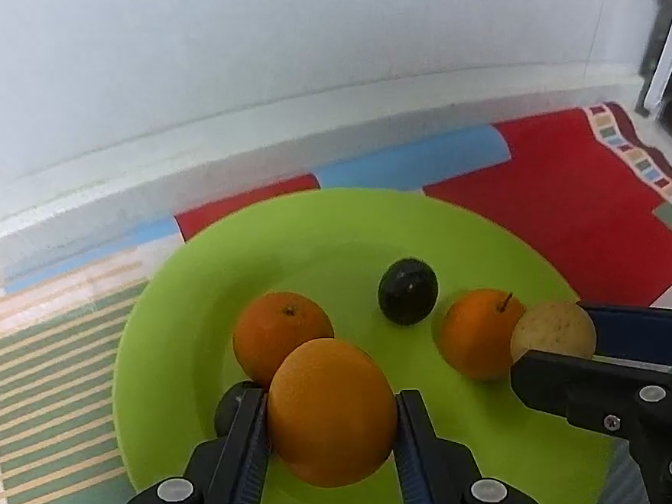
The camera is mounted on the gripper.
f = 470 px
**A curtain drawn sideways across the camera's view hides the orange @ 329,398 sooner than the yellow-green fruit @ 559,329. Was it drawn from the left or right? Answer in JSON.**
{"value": "left"}

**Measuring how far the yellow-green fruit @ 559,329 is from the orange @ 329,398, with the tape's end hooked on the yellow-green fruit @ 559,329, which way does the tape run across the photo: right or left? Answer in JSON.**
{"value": "left"}

